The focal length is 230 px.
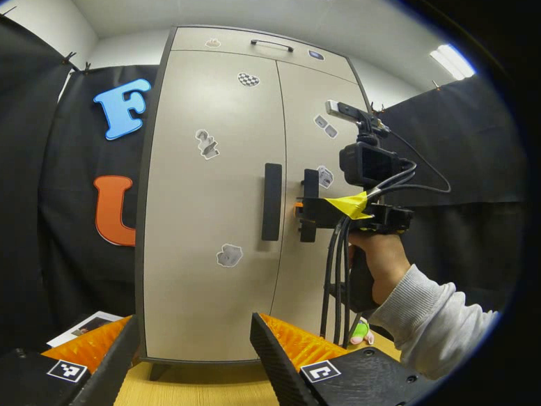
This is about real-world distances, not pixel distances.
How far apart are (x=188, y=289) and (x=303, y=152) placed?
1.171 ft

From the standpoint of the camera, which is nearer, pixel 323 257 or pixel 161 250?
pixel 161 250

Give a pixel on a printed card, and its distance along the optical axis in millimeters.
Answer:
(82,327), 310 millimeters

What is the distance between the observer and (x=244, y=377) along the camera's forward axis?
410mm

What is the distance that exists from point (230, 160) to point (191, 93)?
0.17 m

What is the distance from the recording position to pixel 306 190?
0.38 m

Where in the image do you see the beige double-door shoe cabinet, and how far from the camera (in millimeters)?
(211, 198), 361 millimeters

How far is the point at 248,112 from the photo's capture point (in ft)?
1.28

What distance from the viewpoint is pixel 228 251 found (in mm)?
367

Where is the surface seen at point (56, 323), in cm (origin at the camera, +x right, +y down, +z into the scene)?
(-83.1, 56.7, 45.1)

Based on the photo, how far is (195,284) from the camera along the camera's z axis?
1.135ft

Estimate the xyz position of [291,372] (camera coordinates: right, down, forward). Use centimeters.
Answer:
(1.7, 8.0, 7.0)

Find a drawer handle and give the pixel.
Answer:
(269,41)

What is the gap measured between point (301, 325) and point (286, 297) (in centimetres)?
9.8

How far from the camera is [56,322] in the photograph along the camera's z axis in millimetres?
457

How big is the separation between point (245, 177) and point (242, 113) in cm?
14.1

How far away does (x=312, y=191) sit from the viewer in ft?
1.25

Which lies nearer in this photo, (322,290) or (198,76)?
(198,76)

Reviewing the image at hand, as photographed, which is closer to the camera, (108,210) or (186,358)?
(186,358)

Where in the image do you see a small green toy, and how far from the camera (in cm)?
(360, 329), 58.8 cm

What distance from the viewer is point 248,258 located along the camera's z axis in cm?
37.9
